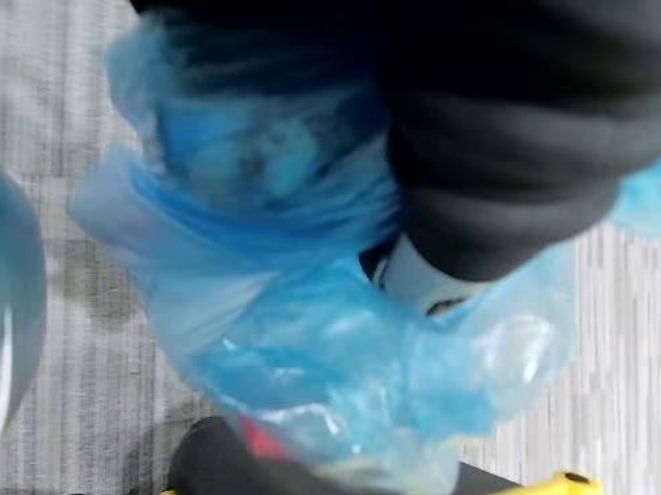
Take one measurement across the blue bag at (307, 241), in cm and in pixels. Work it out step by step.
Actual size: about 13.3 cm
Edges: (117, 41), (488, 431)
Size in the image = sqrt((488 - 117)^2 + (431 - 41)^2) = 538 px
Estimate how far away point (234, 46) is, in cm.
6.6
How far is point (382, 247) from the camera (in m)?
0.085
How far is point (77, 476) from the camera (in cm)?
51.1
